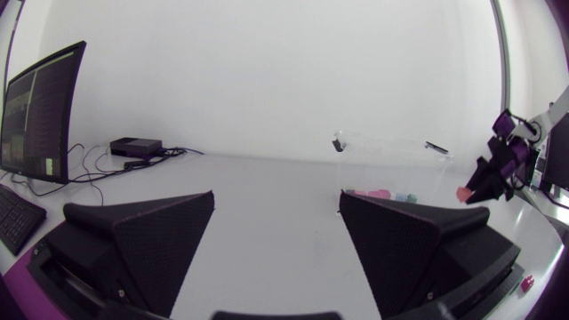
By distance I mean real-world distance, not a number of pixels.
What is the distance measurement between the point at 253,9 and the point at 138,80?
2.022 feet

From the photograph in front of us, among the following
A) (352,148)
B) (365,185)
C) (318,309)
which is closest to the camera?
(318,309)

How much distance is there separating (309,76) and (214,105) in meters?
0.393

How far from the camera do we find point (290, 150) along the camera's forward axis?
0.812 meters

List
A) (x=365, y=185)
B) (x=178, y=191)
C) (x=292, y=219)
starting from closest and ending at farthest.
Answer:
(x=365, y=185) < (x=292, y=219) < (x=178, y=191)

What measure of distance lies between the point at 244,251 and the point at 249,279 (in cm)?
6.5

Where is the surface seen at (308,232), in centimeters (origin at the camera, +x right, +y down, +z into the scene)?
(6.3, 17.4, 37.2)

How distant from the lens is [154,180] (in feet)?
1.725

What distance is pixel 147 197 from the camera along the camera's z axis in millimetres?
427

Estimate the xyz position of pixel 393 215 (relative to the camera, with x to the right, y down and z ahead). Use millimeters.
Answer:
(42, 25, 61)

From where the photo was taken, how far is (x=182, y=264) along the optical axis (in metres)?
0.069

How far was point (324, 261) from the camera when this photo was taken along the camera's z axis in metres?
0.291

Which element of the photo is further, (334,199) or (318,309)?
(334,199)

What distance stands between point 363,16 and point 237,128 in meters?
0.710

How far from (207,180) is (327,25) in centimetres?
71.8

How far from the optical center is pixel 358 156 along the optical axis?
0.363 metres

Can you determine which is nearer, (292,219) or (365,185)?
(365,185)

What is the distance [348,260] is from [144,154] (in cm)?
77.0

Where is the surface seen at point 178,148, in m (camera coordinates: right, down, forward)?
(-0.420, 0.017, 0.794)

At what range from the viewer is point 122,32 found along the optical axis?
0.690 meters

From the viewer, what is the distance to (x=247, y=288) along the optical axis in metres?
0.231

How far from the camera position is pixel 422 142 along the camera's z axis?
1.565 ft
